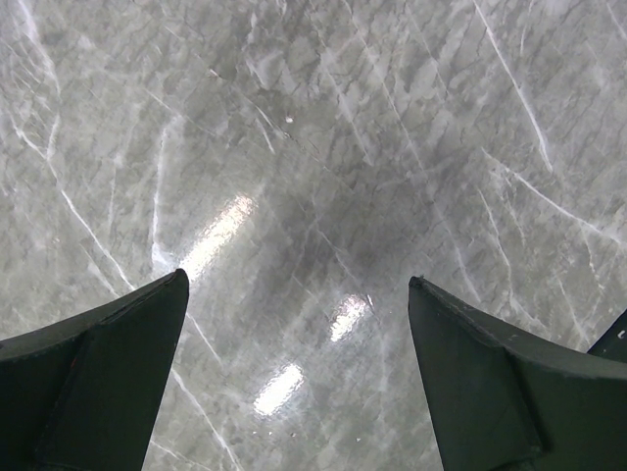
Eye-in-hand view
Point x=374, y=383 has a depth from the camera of 258 millimeters.
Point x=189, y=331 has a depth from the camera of 253 millimeters.
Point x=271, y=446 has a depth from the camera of 260 millimeters.
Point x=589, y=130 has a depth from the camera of 249 millimeters.
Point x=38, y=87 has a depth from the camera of 239 millimeters.
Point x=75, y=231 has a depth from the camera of 246 millimeters.
